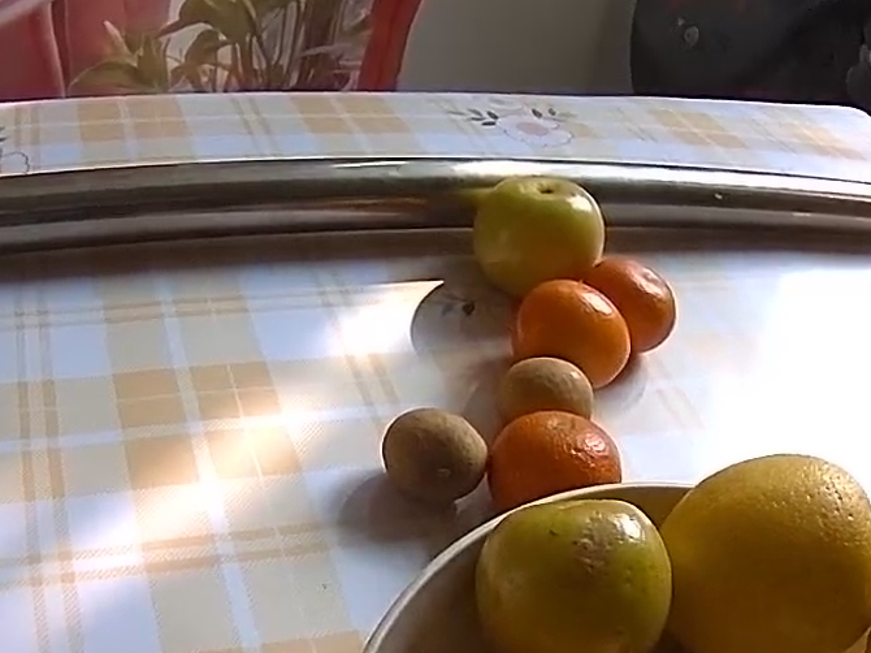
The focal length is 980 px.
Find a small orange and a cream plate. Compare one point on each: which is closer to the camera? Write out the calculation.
Small orange: pixel (563, 319), depth ≈ 30.2 cm
Cream plate: pixel (425, 648), depth ≈ 21.6 cm
Depths: 21.6 < 30.2
Closer: cream plate
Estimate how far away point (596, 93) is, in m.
1.568
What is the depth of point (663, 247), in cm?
40.0
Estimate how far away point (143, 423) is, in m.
0.282
